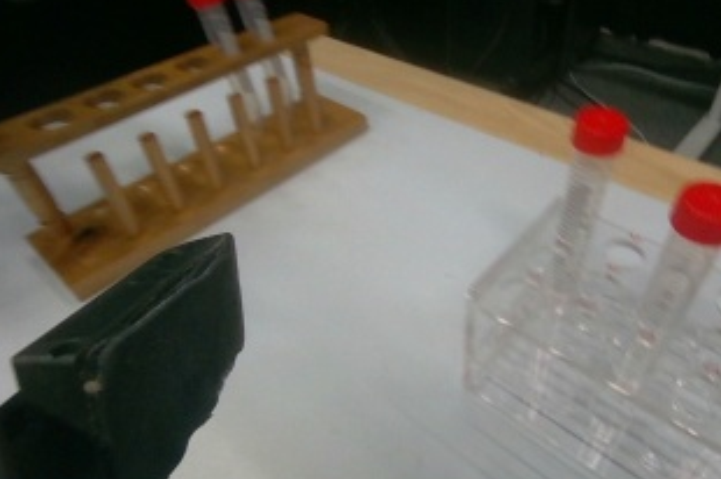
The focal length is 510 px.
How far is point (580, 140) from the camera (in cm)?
19.6
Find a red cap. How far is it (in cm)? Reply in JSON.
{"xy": [710, 208], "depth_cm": 15.5}
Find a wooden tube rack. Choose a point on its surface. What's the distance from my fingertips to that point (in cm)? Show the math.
Where the fingertips would meet: pixel (474, 254), depth ≈ 11.2 cm
Wooden tube rack: pixel (94, 242), depth ≈ 31.0 cm
Ahead = object depth − fingertip depth = 31.0 − 11.2 = 19.8 cm
Right of the fingertips ≈ -21.9 cm
Down from the fingertips ≈ 0.5 cm
Total distance = √(ahead² + right² + down²) = √(19.8² + (-21.9)² + 0.5²) = 29.5 cm
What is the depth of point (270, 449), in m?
0.230
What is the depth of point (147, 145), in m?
0.291
